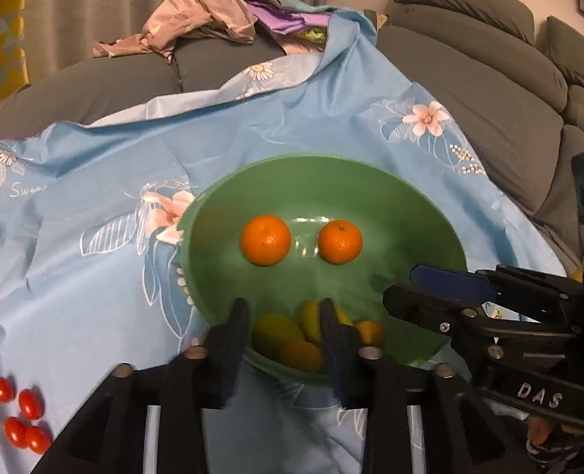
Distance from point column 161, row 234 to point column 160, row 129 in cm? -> 34.4 cm
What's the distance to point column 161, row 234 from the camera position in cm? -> Somewhere near 20.4 cm.
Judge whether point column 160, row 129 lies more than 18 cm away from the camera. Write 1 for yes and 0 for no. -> 1
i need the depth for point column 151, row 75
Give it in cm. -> The depth is 38.7 cm.
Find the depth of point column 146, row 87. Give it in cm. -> The depth is 38.8 cm.
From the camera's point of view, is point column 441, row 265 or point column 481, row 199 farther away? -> The farther one is point column 481, row 199.
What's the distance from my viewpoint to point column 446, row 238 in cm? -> That's 18.4 cm.
